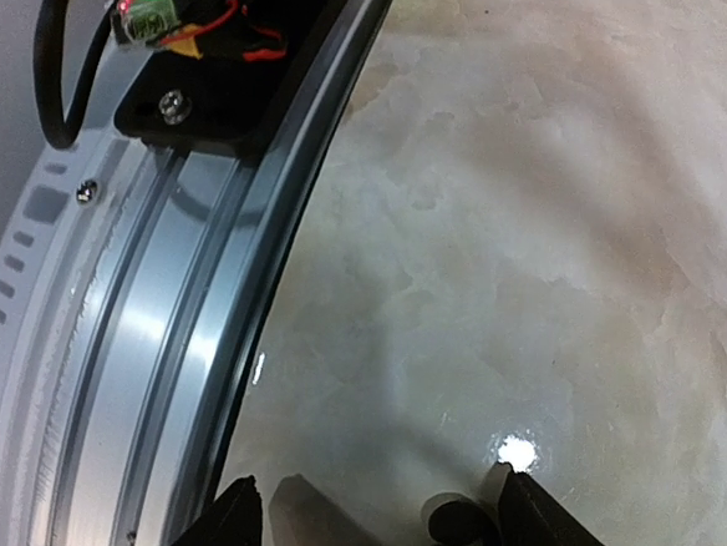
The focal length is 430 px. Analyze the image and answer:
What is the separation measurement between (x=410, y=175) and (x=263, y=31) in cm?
7.3

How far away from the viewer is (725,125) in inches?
4.55

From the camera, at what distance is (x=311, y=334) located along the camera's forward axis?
113 mm

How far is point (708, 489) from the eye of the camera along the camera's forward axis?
0.273ft

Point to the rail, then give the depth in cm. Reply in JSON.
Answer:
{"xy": [163, 296], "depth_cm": 12.3}

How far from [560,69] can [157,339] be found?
0.164m

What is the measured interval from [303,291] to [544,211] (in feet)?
0.239

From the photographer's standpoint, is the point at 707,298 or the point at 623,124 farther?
the point at 623,124

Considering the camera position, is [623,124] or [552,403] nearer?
[552,403]

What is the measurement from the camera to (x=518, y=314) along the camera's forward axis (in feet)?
0.352

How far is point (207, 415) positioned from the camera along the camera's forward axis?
0.110 m

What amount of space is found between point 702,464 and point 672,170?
94 millimetres

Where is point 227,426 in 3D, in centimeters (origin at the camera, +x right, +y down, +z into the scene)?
(-3.8, 4.2, 10.9)

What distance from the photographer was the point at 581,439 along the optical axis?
0.095 metres

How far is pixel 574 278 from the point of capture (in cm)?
10.8

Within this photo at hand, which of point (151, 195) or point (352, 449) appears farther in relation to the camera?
point (151, 195)

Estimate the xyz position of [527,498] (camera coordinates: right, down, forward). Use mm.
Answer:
(34, 47, 76)

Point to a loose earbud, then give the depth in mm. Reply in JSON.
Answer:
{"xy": [456, 539], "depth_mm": 89}

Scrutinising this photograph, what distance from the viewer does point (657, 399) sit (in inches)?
3.72
